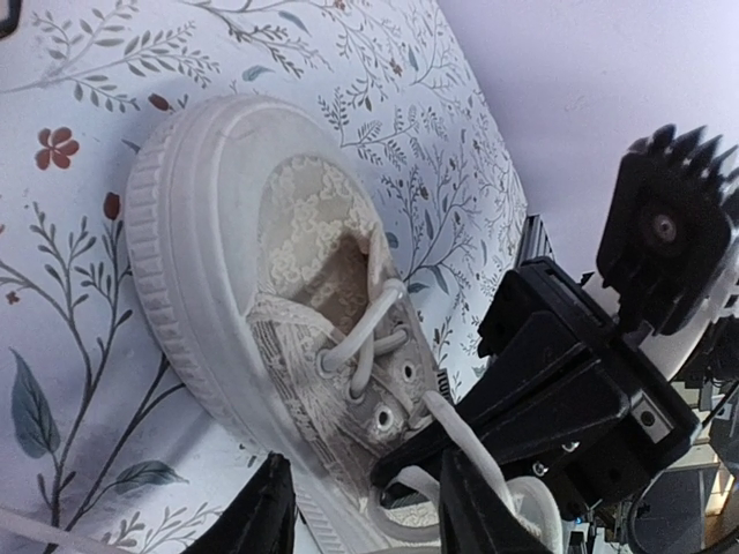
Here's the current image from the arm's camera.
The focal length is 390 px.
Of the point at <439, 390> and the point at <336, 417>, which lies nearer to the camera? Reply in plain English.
It looks like the point at <336, 417> is nearer.

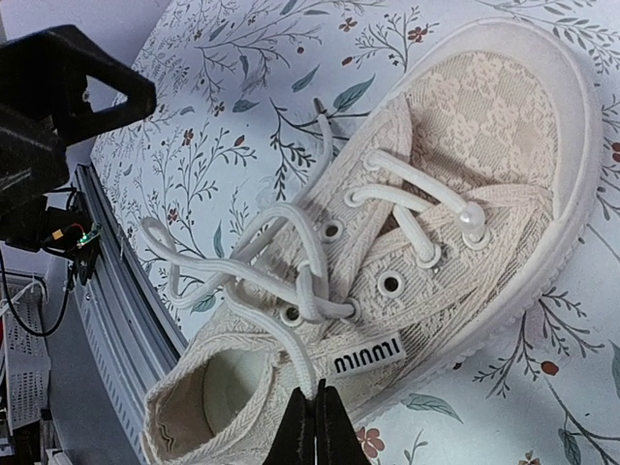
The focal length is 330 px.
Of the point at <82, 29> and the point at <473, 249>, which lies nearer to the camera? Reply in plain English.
It looks like the point at <473, 249> is nearer.

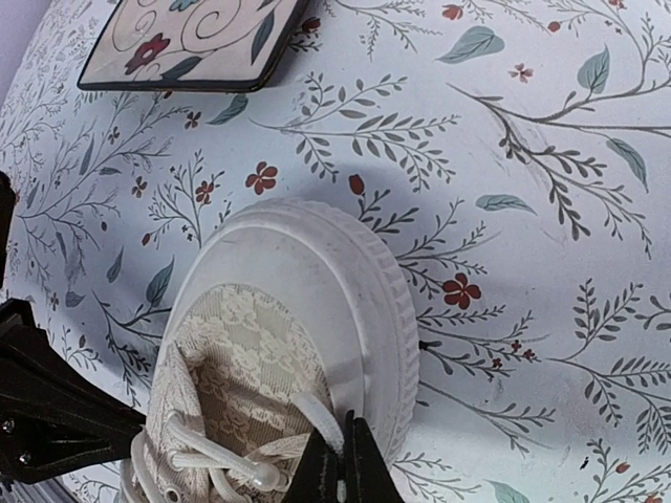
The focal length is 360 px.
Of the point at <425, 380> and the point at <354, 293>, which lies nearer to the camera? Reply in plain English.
It looks like the point at <354, 293> is nearer.

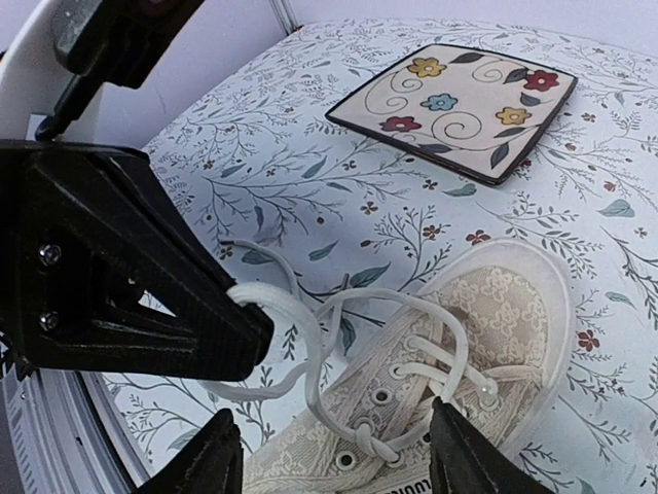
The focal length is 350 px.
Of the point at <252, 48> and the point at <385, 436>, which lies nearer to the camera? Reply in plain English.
It looks like the point at <385, 436> is nearer.

